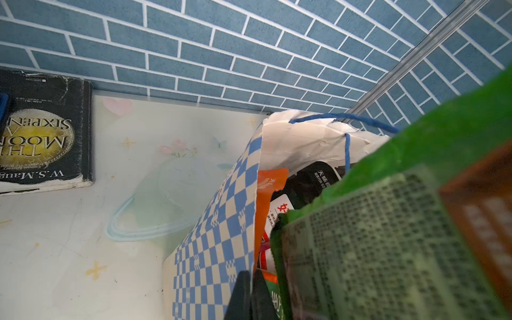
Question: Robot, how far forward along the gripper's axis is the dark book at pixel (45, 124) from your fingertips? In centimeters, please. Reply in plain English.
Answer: Along the tool axis, the dark book at pixel (45, 124) sits beyond the tool tip by 23.9cm.

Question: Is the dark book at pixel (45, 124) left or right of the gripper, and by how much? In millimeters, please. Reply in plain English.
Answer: The left/right gap between the gripper fingers and the dark book at pixel (45, 124) measures 343mm to the left.

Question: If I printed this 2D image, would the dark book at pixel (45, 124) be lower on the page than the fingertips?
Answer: No.

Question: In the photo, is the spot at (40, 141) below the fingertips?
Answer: No.

